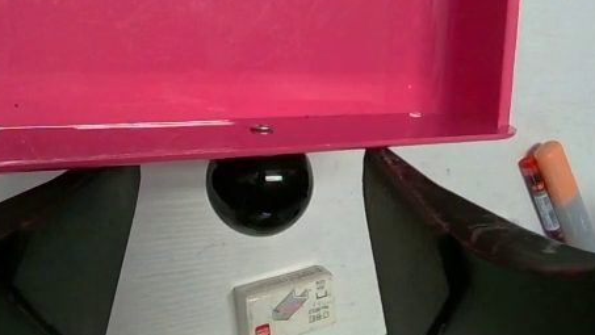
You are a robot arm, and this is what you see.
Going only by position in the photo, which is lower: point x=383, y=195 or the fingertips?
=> point x=383, y=195
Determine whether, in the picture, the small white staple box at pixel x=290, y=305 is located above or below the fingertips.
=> below
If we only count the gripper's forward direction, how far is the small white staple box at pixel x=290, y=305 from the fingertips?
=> 0.008 m
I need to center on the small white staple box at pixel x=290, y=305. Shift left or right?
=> right
